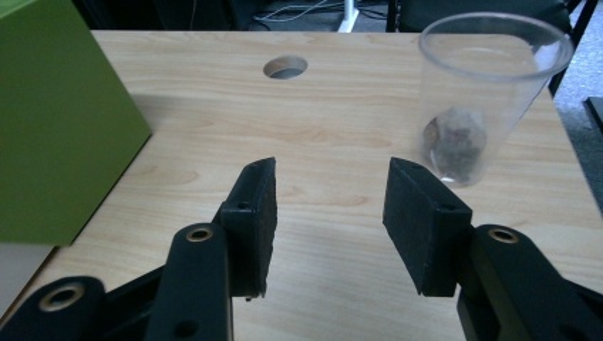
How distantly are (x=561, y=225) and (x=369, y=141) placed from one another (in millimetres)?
135

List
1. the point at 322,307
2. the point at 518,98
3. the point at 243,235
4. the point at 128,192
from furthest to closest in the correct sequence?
1. the point at 128,192
2. the point at 322,307
3. the point at 518,98
4. the point at 243,235

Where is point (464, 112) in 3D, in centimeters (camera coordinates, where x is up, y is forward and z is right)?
(3.0, 16.4, 8.7)

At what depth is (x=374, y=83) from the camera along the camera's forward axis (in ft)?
1.001

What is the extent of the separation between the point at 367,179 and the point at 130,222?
17.7cm

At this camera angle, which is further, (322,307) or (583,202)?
(583,202)

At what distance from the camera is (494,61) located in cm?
18.4

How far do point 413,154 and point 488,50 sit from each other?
0.277 ft

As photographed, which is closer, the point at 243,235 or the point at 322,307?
the point at 243,235

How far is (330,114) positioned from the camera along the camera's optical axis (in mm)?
281

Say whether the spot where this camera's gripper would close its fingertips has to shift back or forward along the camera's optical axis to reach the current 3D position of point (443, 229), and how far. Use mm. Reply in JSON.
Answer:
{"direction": "back", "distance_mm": 39}

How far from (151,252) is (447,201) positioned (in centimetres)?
19.5

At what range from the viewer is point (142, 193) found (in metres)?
0.243

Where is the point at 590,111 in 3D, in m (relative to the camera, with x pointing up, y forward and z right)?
(0.199, 1.043, 0.984)

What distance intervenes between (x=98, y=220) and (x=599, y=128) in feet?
4.497

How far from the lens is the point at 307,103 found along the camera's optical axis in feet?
0.974

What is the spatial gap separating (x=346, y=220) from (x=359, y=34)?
10.37 inches

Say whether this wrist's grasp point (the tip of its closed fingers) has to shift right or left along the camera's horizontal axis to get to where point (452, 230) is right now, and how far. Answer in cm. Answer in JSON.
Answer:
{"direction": "right", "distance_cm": 2.7}

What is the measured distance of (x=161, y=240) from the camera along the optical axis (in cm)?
21.2

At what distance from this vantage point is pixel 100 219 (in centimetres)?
23.0

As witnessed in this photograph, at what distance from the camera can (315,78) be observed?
323mm

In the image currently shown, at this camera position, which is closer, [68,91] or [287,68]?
[68,91]

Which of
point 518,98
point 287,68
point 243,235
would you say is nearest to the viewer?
point 243,235

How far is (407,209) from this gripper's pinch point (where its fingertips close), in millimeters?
33

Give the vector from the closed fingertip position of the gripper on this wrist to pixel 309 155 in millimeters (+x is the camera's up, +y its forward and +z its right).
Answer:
(18, 137, -2)

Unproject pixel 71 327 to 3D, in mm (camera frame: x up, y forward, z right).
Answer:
(-25, 49, -37)

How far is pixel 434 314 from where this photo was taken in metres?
0.162
